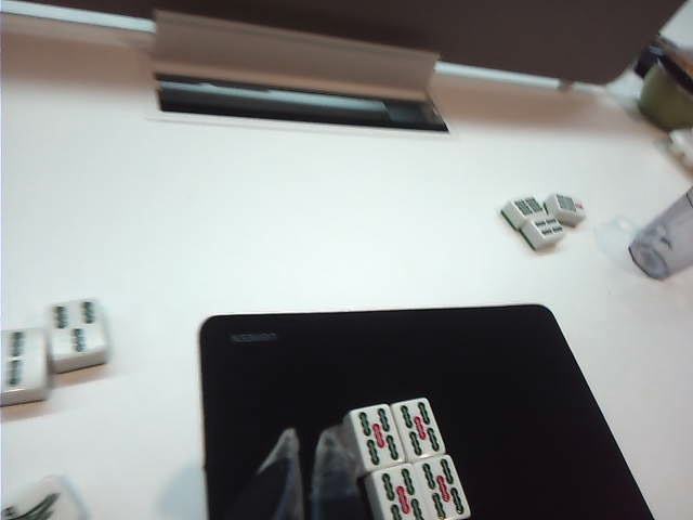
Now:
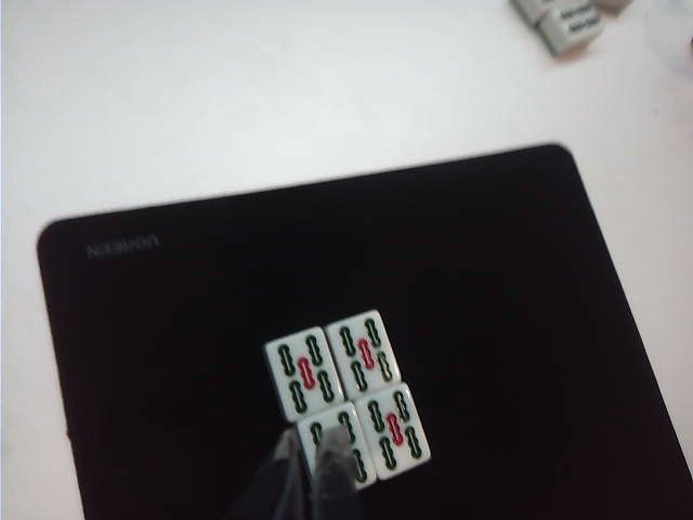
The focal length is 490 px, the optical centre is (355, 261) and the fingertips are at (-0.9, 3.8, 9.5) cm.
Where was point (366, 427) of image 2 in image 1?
[421, 483]
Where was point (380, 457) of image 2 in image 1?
[433, 508]
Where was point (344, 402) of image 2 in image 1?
[406, 461]
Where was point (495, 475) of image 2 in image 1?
out of view
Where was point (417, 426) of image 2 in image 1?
[459, 488]
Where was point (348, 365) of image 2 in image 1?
[407, 434]
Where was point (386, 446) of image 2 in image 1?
[437, 501]
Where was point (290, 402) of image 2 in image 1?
[367, 455]
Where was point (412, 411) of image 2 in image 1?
[454, 476]
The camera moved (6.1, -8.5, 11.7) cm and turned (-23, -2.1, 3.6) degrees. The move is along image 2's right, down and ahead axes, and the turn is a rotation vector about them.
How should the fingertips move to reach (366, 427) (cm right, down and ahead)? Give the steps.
In image 1: (421, 483)
Lens distortion: small
Without the rotation = (421, 483) rotated by (23, 2.1, -3.6) degrees = (440, 269)
Parallax in y = 269 - 427 = -158 px
Pixels from centre = 269 - 261 = 8 px
Depth = (focal length · move down - pixels from centre · move ahead) / parallax = (490 · (-8.5) - 8 · 11.7) / (-158) = (-4165 - 93.6) / (-158) = -4258.6 / (-158) = 27.0 cm
Right of the camera = (x - centre x) · depth / focal length = (366 - 355) · 27.0 / 490 = 0.6 cm
Down from the camera = (y - centre y) · depth / focal length = (427 - 261) · 27.0 / 490 = 9.1 cm
Offset = (right, down, depth) - fingertips = (0.6, 9.1, 27.0) - (-0.9, 3.8, 9.5) = (1.5, 5.3, 17.5) cm
Between the fingers? no
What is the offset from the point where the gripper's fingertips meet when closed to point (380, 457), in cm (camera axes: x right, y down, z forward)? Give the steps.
In image 1: (433, 508)
Lens distortion: small
Without the rotation = (433, 508) rotated by (23, 2.1, -3.6) degrees = (451, 289)
Parallax in y = 289 - 457 = -168 px
Pixels from centre = 289 - 261 = 28 px
Depth = (focal length · move down - pixels from centre · move ahead) / parallax = (490 · (-8.5) - 28 · 11.7) / (-168) = (-4165 - 327.6) / (-168) = -4492.6 / (-168) = 26.7 cm
Right of the camera = (x - centre x) · depth / focal length = (380 - 355) · 26.7 / 490 = 1.4 cm
Down from the camera = (y - centre y) · depth / focal length = (457 - 261) · 26.7 / 490 = 10.7 cm
Offset = (right, down, depth) - fingertips = (1.4, 10.7, 26.7) - (-0.9, 3.8, 9.5) = (2.3, 6.9, 17.2) cm
Between the fingers? no
